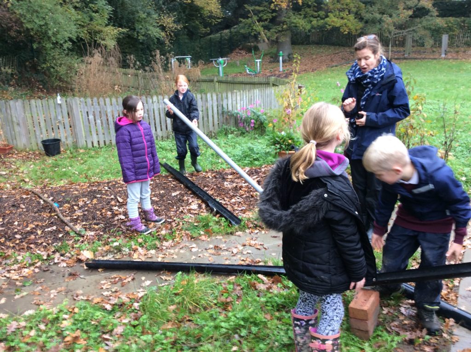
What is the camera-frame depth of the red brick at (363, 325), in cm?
290.2
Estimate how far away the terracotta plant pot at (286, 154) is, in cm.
716.0
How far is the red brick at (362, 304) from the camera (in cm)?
290.6
